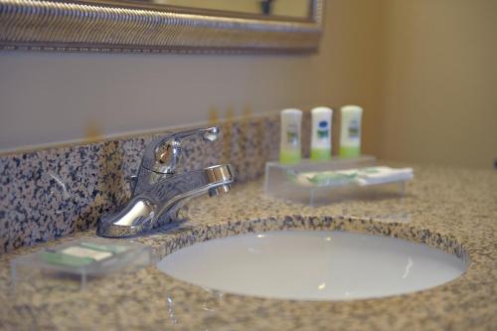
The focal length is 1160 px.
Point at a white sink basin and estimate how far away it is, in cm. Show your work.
Position in the image: (312, 266)
Opposite edges: (160, 263), (464, 266)
Span in pixels = sqrt((464 - 160)^2 + (266 - 263)^2) = 304 px
True span: about 35.3 cm
Distance = focal length * true span / span in pixels = 1160 * 35.3 / 304 = 134.7 cm
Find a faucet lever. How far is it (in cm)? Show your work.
Position in the image: (171, 149)
Opposite edges: (142, 166), (216, 126)
Span in pixels = sqrt((216 - 142)^2 + (166 - 126)^2) = 84 px
True span: about 9.5 cm
Distance = focal length * true span / span in pixels = 1160 * 9.5 / 84 = 131.2 cm
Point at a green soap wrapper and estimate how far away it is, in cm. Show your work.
Position in the image: (65, 259)
Opposite edges: (40, 254), (93, 261)
Span in pixels = sqrt((93 - 40)^2 + (261 - 254)^2) = 53 px
True span: about 5.3 cm
Distance = focal length * true span / span in pixels = 1160 * 5.3 / 53 = 116.0 cm
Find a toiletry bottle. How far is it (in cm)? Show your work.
Position in the image: (290, 136)
Opposite edges: (289, 163), (291, 108)
Span in pixels = sqrt((291 - 289)^2 + (163 - 108)^2) = 55 px
True span: about 7.4 cm
Distance = focal length * true span / span in pixels = 1160 * 7.4 / 55 = 156.1 cm
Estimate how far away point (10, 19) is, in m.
1.196
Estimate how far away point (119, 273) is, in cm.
116.3
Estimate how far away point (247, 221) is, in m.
1.391
